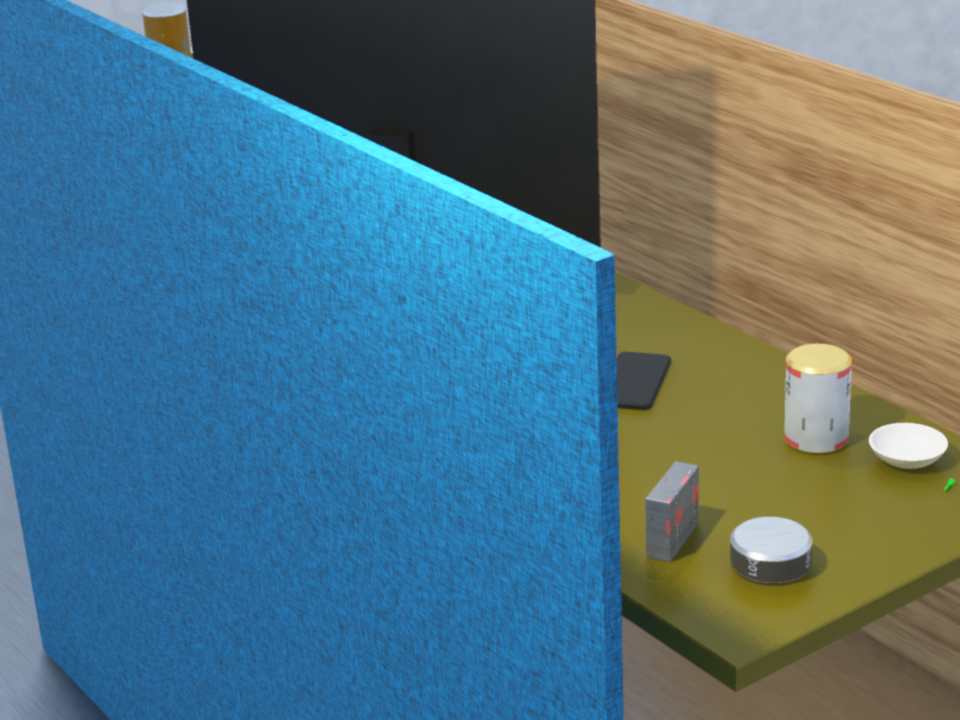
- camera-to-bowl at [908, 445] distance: 2.28 m
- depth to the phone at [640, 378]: 2.46 m
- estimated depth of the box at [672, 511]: 2.07 m
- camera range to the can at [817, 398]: 2.25 m
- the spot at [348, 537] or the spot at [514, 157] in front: the spot at [348, 537]
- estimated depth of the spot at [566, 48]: 2.41 m
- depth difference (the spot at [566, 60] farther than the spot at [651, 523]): 0.34 m
